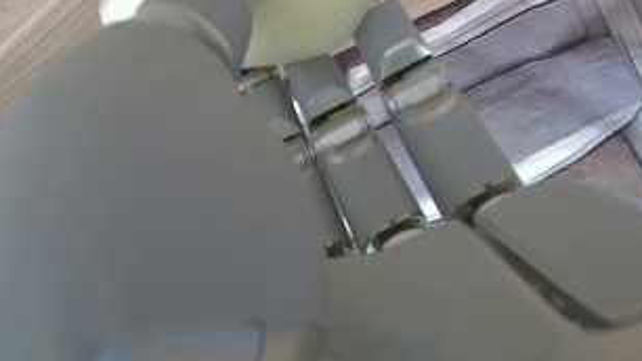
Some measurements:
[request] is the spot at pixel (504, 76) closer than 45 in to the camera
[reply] Yes
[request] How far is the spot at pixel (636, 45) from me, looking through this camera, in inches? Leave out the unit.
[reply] 16.7
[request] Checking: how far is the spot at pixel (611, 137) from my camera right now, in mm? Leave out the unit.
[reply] 471
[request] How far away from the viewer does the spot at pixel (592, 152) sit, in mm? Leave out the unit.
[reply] 480
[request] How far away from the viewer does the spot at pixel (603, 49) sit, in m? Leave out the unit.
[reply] 0.442
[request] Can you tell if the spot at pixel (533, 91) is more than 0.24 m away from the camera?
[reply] Yes
